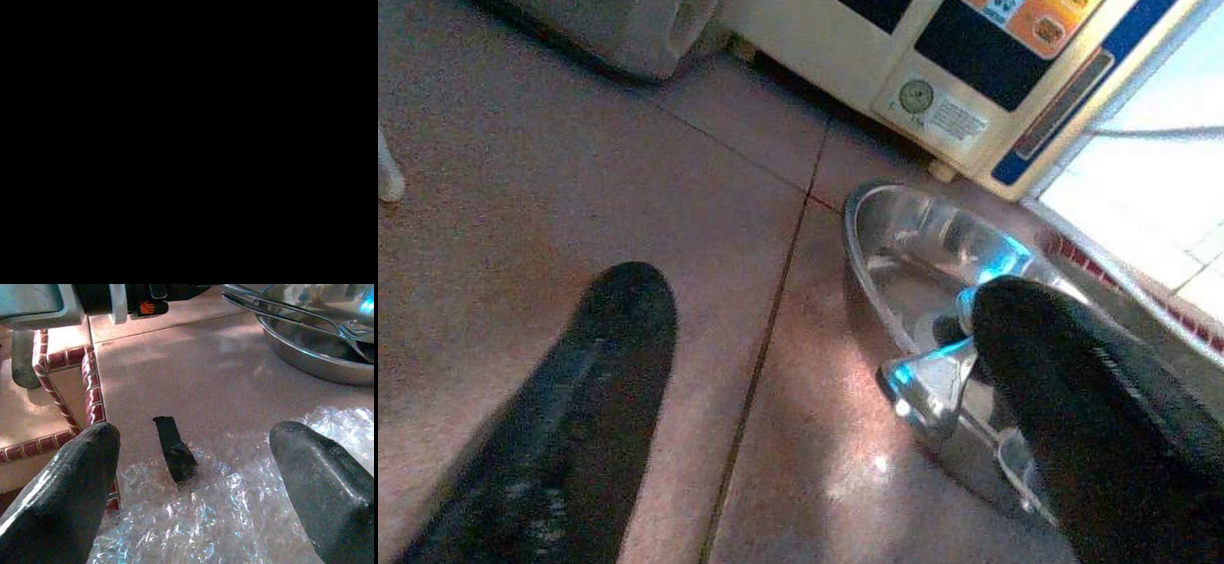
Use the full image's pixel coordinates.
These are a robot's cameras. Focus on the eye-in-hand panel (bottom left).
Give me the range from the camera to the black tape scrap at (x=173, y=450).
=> 15.2 cm
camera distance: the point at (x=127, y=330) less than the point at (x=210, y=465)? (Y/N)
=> N
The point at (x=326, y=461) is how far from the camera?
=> 6.5 cm
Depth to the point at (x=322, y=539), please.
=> 6.6 cm
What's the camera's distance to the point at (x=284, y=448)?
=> 8.7 cm
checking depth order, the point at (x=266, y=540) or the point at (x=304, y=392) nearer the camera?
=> The point at (x=266, y=540)
